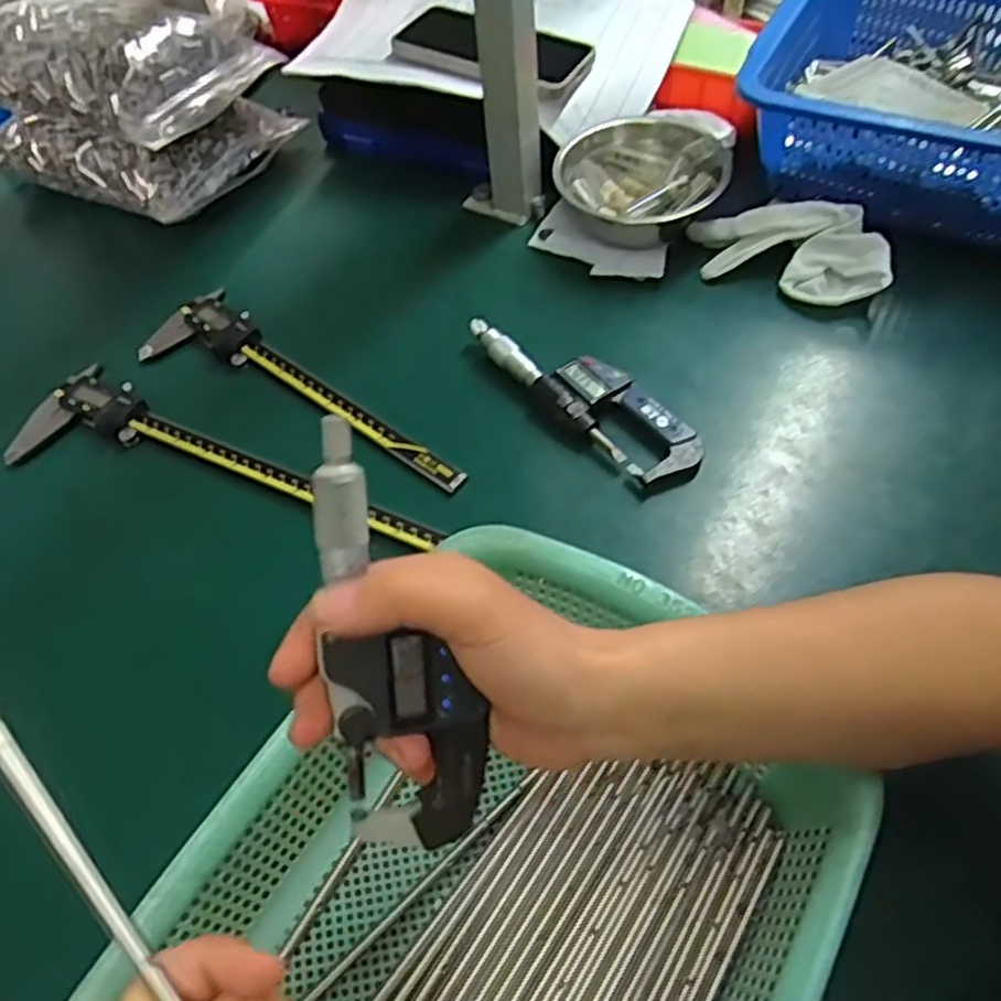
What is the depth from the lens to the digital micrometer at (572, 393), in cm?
49.8
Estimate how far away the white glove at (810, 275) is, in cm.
53.1
